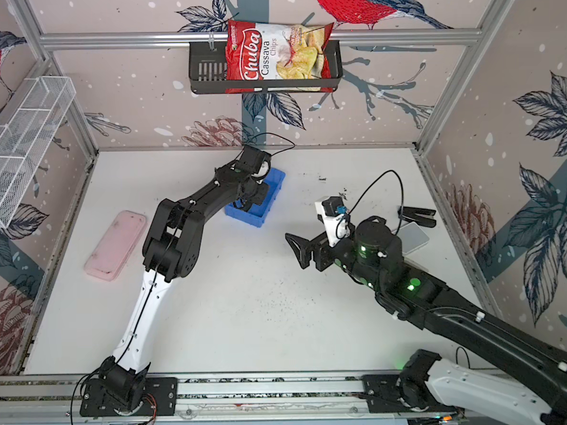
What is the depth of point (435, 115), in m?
1.151
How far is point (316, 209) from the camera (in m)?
0.669
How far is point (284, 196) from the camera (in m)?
1.099
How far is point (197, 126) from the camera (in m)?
1.214
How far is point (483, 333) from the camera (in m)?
0.486
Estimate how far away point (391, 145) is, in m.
1.280
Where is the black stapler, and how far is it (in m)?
(420, 216), 1.021 m
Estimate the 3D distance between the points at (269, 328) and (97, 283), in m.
0.464
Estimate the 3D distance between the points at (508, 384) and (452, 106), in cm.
83.1
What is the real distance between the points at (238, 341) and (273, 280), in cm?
17.5
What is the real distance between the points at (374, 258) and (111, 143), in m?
1.002
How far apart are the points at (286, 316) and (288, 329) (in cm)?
3.1
